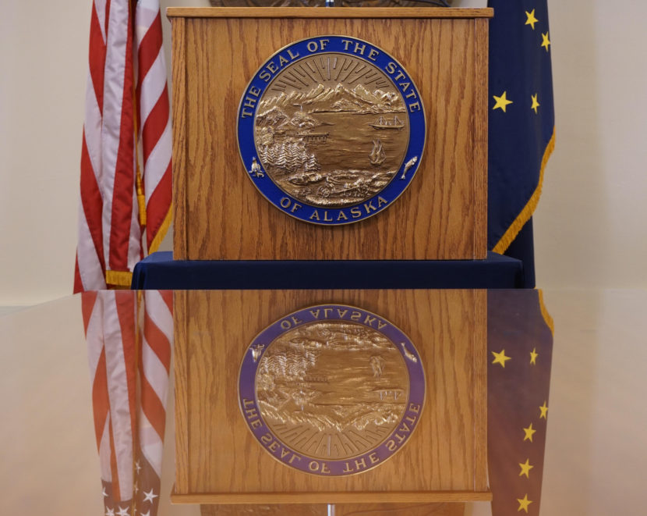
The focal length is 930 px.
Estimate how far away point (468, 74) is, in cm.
176.4
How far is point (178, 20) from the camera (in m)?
1.747
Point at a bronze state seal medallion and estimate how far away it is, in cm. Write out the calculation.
Pixel: (331, 129)
Edges: (314, 222), (348, 37)
Size in pixels = √((348 - 314)² + (222 - 37)²) = 188 px
Physical size ≈ 35.4 cm
Distance = focal length · physical size / size in pixels = 930 · 35.4 / 188 = 175.1 cm
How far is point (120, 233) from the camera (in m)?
2.329
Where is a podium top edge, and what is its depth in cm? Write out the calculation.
Pixel: (325, 12)
Edges: (166, 12), (493, 12)
Size in pixels = 493 - 166 = 327 px
Physical size ≈ 61.4 cm
Distance = focal length · physical size / size in pixels = 930 · 61.4 / 327 = 174.6 cm
